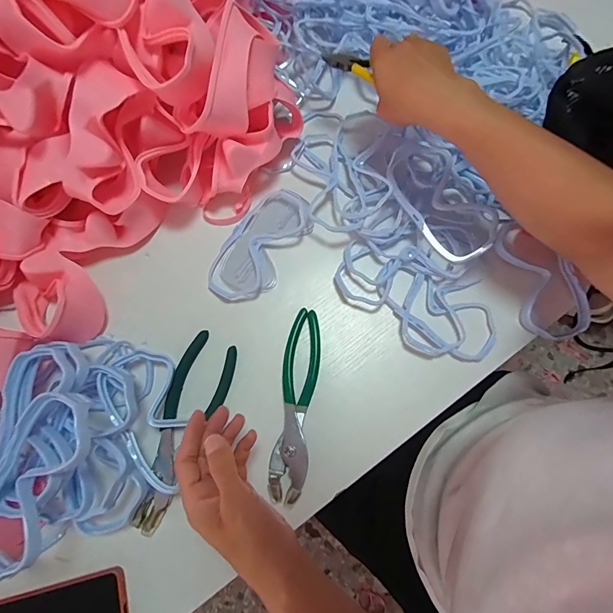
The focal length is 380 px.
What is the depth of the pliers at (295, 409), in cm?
41.1
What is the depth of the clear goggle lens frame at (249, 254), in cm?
45.3
